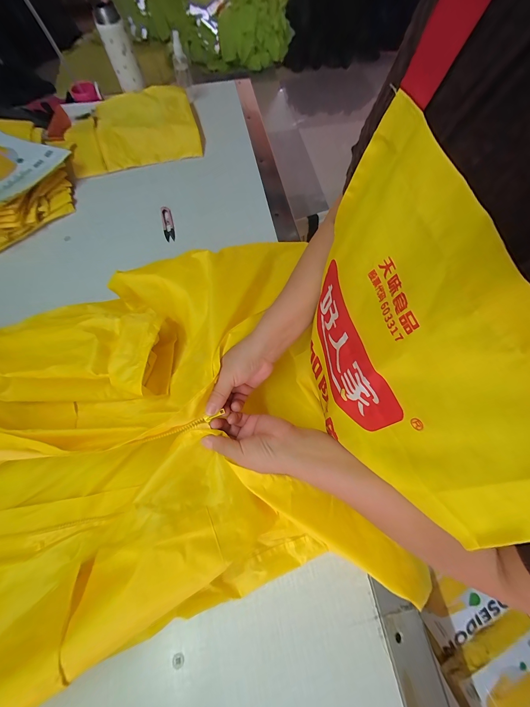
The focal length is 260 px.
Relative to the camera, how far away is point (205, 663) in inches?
12.34

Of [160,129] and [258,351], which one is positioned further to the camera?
[160,129]

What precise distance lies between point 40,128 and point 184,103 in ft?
1.24

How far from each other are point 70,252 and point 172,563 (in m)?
0.68

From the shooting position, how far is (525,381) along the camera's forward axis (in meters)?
0.13

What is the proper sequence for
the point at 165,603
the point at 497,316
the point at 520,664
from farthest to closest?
the point at 520,664 > the point at 165,603 > the point at 497,316

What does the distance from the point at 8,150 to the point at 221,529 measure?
3.114 ft

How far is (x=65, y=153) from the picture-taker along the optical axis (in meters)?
0.62

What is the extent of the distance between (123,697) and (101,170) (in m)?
0.98

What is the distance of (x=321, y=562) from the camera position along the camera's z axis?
1.130 feet

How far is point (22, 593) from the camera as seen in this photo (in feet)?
1.07

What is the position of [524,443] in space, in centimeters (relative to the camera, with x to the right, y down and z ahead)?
(13.4, 4.6, 13.4)

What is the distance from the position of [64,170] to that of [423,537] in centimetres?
94.8

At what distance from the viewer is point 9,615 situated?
0.32 metres

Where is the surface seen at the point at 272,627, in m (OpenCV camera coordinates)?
(0.009, 0.340, 0.323)

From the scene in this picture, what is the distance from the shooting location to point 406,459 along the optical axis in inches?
7.79

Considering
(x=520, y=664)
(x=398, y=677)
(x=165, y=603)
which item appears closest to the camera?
(x=165, y=603)

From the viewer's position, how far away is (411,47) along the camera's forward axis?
0.18m

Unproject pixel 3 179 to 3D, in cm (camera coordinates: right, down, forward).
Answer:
(-60.8, -40.4, 60.3)

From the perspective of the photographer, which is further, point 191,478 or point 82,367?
point 82,367

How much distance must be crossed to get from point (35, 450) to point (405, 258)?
47.1cm

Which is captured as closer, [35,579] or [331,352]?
[331,352]

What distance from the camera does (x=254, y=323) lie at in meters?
0.36
